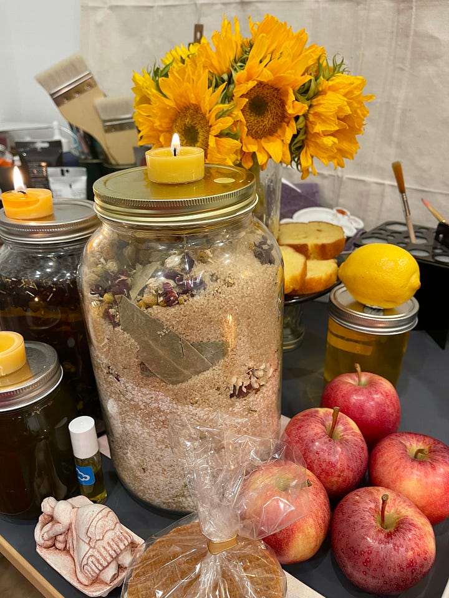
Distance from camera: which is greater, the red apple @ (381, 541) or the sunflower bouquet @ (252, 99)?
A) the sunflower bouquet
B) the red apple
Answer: A
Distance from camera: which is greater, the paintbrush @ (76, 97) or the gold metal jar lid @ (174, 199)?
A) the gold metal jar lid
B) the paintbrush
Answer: B
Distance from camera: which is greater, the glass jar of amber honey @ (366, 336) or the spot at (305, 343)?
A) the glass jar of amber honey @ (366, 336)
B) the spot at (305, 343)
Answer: B
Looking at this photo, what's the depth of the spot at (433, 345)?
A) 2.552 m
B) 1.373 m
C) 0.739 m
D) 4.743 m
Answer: C
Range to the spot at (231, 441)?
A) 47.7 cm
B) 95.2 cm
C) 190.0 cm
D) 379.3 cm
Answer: A
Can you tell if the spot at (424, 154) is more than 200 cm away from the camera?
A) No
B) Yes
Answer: A
